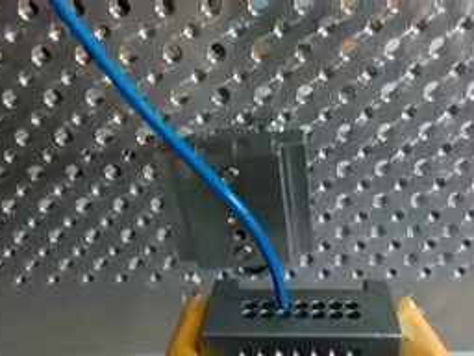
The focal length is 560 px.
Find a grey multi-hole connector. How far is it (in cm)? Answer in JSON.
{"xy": [336, 336], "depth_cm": 12.1}
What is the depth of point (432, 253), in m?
0.321
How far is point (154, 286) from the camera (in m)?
0.336
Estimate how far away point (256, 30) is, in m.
0.248
